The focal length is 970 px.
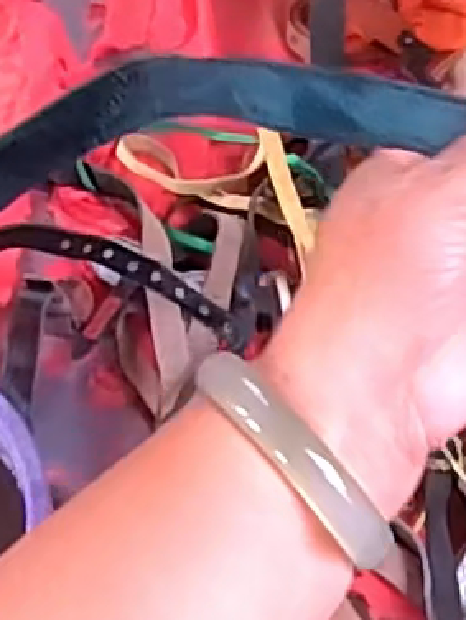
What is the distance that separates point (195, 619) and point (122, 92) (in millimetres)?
183

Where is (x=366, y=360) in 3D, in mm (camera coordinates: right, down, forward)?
(35, 13, 254)

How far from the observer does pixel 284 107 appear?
315 mm

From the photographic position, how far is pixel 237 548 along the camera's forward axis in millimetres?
246

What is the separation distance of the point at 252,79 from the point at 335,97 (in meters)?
0.028

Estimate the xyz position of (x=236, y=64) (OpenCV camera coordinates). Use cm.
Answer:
(0.2, -8.0, 32.1)

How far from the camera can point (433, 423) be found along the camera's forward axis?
27.2cm

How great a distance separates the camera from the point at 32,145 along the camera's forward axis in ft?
1.209

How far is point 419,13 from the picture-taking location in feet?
3.256

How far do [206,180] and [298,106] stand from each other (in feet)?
1.992

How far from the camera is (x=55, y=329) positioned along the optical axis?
2.821 feet

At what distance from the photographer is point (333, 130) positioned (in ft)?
1.021

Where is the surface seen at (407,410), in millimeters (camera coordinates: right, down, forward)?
(48, 28, 264)

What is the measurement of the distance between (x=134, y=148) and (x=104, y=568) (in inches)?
28.84

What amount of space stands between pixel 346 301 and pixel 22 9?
85.1cm

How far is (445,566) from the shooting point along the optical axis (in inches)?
29.03

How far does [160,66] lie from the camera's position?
329 millimetres

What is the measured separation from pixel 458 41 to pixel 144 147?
339 millimetres
